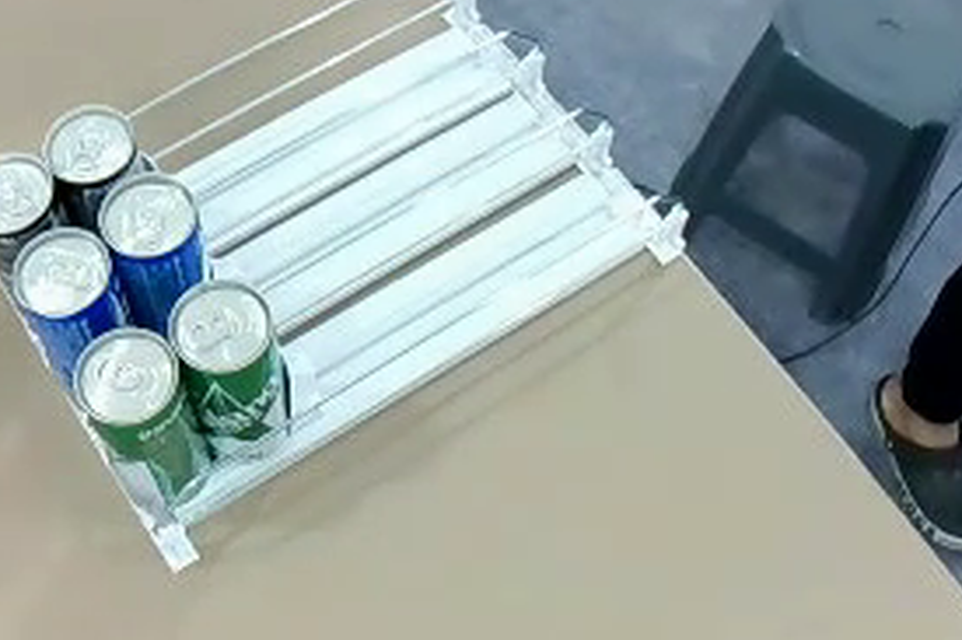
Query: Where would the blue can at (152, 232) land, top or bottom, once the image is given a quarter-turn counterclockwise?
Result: bottom
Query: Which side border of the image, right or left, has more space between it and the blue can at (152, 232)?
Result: right
